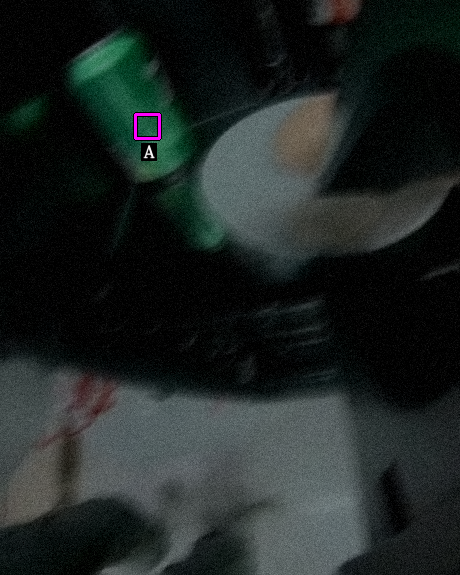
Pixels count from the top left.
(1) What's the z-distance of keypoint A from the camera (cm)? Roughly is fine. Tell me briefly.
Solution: 15 cm or so.
